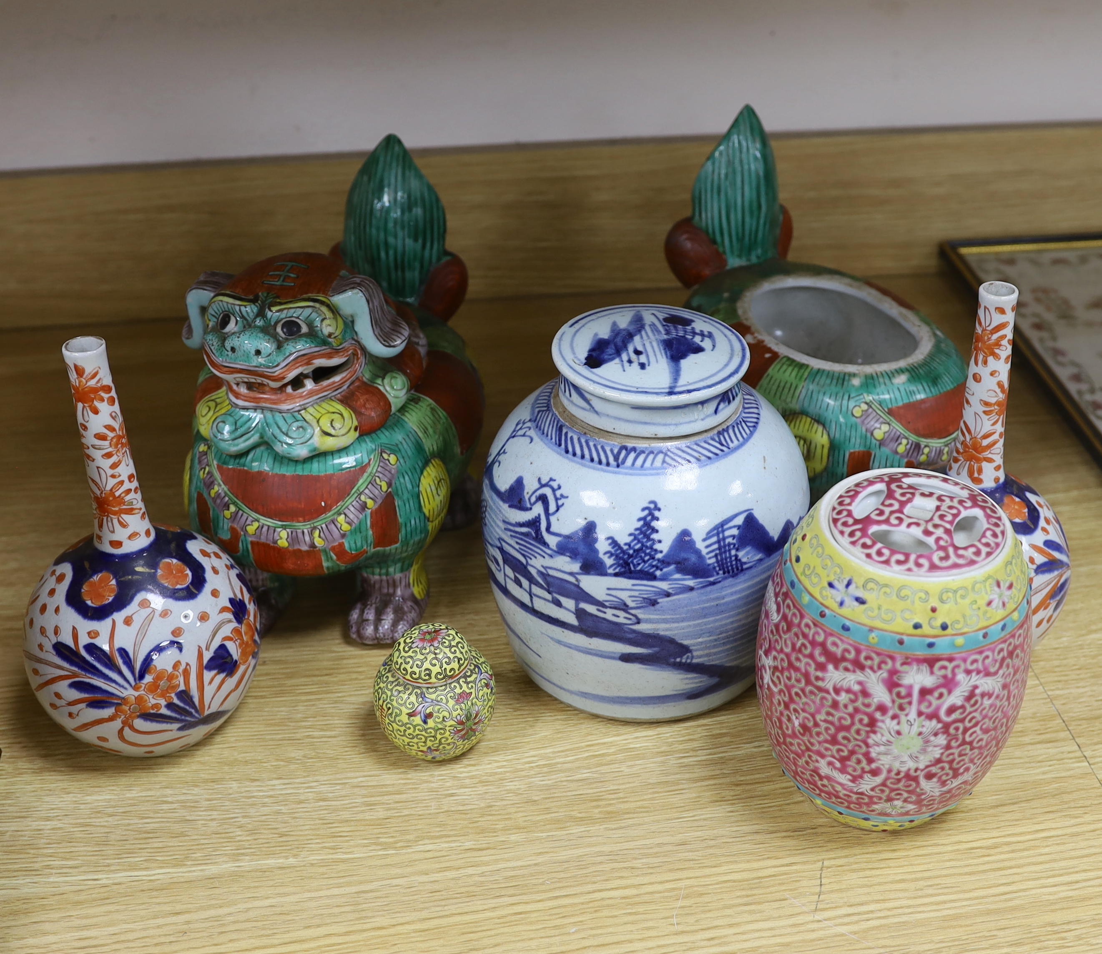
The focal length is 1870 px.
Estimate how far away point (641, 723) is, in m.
0.93
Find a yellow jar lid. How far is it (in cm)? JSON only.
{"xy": [430, 654], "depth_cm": 88.5}
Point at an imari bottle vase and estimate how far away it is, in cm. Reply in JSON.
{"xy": [136, 605], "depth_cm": 86.0}
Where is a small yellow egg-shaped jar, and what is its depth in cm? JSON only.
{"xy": [434, 693], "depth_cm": 87.7}
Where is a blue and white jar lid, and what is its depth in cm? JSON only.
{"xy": [650, 369], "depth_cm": 85.1}
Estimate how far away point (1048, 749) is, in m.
0.91
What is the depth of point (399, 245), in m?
1.02
